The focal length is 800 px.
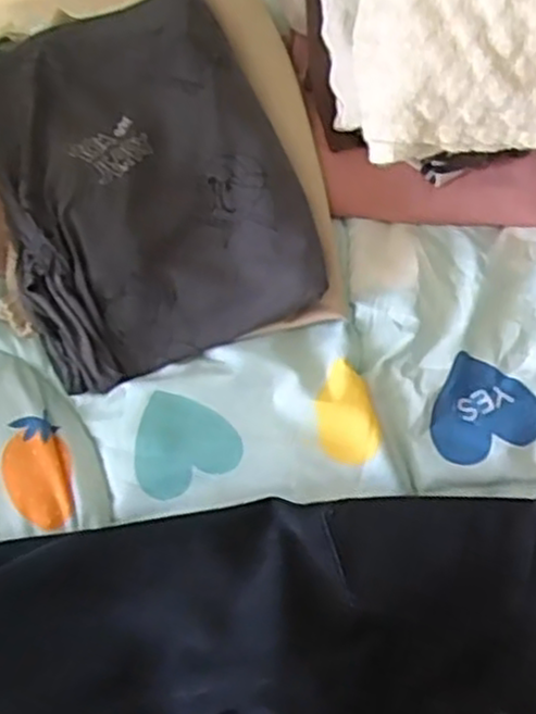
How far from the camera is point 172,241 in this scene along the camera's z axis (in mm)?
661

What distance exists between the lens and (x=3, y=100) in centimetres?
66.4

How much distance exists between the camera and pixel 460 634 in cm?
55.7

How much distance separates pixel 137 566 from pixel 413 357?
262 mm

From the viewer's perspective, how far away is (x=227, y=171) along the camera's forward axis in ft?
2.185

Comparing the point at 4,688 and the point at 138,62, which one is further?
the point at 138,62

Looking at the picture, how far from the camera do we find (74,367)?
2.191ft

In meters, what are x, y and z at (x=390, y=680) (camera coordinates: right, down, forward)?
(0.083, 0.218, 0.551)

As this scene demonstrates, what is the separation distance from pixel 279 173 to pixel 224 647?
37.2 centimetres

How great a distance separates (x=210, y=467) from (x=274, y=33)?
0.401 metres

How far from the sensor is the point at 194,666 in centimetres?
56.2

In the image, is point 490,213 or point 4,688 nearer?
point 4,688

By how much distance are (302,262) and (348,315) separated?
64mm

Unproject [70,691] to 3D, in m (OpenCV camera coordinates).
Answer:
(-0.136, 0.230, 0.568)

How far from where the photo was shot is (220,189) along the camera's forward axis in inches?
26.20

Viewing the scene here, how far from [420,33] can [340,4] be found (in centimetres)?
9.8

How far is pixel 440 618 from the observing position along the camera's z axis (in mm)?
555

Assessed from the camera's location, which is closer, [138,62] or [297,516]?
[297,516]

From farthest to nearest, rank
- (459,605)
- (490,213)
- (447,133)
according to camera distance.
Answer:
(490,213), (447,133), (459,605)

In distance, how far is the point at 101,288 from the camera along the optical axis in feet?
2.153

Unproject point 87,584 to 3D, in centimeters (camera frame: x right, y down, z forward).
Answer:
(-12.9, 16.2, 58.8)

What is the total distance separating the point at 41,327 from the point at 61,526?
0.524ft

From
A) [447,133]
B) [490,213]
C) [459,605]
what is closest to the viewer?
[459,605]
